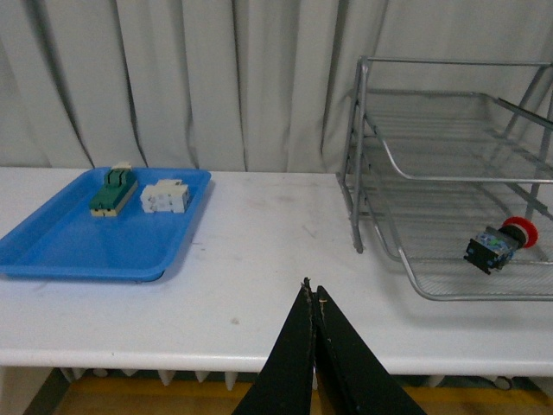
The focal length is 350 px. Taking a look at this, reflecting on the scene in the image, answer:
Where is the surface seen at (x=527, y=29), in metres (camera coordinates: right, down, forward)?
(0.428, -0.311, 0.583)

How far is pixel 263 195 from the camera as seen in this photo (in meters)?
0.677

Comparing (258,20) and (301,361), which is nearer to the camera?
(301,361)

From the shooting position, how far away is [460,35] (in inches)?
23.28

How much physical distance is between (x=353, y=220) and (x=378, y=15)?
0.347 m

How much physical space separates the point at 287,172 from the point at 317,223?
0.678ft

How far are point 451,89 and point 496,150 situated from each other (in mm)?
139

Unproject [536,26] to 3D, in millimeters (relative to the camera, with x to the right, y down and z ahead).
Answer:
(440, -315, 580)

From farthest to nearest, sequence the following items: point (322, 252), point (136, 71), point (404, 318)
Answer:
point (136, 71), point (322, 252), point (404, 318)

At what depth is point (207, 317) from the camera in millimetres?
413

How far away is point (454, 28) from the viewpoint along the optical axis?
0.587m

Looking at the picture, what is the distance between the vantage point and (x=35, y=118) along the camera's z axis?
0.675 metres

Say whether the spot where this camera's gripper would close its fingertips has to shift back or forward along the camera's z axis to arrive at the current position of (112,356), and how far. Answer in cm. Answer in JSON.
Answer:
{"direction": "forward", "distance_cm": 26.5}

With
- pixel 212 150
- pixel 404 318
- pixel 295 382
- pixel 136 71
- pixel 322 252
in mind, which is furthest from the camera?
pixel 212 150

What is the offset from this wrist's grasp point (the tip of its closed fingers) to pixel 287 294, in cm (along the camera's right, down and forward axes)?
(0.5, 8.5, 34.7)

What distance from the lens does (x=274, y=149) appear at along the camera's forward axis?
2.359 feet

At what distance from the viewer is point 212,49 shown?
59.4cm

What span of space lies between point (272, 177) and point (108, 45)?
15.37 inches

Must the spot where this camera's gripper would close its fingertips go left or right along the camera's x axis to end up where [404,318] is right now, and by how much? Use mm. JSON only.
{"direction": "right", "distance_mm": 146}

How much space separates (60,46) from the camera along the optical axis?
0.605 metres

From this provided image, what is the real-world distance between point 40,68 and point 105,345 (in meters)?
0.534

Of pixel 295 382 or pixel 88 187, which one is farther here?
pixel 88 187

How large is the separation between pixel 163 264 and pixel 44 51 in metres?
0.475

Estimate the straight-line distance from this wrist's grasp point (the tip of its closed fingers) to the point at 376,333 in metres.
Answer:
0.333

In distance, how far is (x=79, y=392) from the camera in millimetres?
1044

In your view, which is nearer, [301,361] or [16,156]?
[301,361]

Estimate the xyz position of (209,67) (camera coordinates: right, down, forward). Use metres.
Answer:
(-0.119, -0.258, 0.613)
